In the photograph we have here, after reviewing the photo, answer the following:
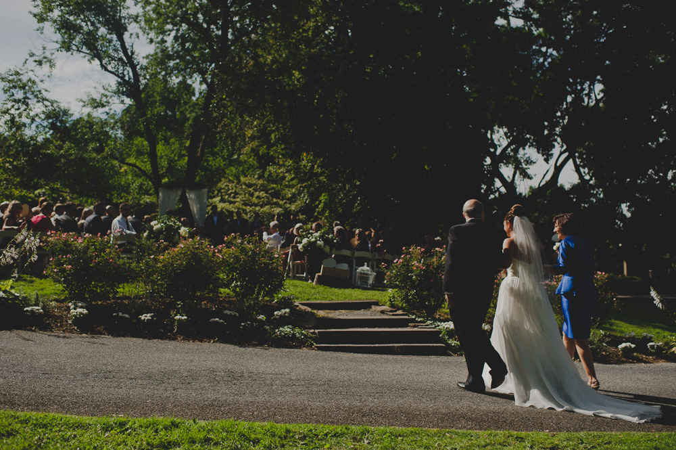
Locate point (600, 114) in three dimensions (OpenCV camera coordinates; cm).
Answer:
(1000, -420, 2078)

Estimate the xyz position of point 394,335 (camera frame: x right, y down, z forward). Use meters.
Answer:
(0.99, 1.95, 9.58)

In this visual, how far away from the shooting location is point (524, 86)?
69.0ft

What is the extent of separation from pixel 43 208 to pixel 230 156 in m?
30.0

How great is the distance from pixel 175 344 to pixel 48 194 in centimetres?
2940

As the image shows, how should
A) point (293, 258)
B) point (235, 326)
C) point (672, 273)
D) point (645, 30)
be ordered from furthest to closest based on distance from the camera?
point (672, 273) > point (645, 30) > point (293, 258) > point (235, 326)

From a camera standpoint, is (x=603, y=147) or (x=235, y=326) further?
(x=603, y=147)

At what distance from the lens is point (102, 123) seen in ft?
95.0

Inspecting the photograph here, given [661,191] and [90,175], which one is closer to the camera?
[661,191]

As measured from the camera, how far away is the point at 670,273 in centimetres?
3170

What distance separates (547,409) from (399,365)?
2.47m

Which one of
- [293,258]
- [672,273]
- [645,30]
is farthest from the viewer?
[672,273]

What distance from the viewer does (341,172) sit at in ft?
70.4

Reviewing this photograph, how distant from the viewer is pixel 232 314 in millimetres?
9148

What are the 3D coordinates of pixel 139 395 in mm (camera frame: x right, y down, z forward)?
(-1885, 1618, 5184)

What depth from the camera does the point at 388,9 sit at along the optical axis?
20094mm

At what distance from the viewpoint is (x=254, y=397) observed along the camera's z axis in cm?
538

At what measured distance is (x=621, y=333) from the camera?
37.4 feet

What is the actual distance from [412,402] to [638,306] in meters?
13.1

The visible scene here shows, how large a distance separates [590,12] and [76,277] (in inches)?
772

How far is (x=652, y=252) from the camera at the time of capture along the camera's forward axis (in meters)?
22.7

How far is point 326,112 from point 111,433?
57.7 feet

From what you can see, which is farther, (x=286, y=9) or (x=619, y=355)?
(x=286, y=9)
